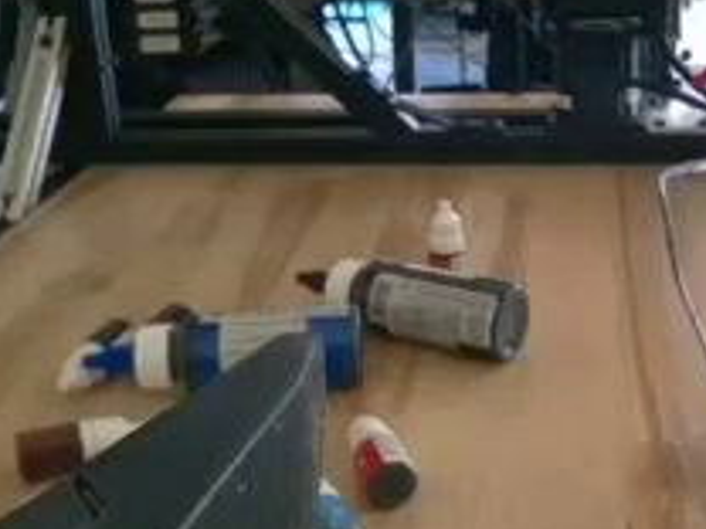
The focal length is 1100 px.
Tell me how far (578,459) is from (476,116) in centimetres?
42.7

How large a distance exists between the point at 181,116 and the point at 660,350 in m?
0.463

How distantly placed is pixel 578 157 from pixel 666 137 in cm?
6.1

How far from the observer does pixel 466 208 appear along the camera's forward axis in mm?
678

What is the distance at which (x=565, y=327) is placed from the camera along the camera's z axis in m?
0.523

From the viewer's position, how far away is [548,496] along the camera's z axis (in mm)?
403

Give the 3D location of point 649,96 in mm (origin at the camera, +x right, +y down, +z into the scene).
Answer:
(210, -118, 757)

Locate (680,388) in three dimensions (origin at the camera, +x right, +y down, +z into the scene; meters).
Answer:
(0.140, 0.053, 0.462)

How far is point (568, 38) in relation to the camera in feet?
2.340

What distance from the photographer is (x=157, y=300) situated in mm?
589

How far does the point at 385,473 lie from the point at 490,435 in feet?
0.194

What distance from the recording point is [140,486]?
76mm

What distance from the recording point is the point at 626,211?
0.653 m

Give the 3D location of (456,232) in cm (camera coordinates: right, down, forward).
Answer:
(5.7, -1.8, 59.5)

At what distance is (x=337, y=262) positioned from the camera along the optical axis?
0.563 meters

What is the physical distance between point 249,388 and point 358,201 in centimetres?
61.4

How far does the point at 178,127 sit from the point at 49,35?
0.116m

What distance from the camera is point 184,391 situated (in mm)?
491
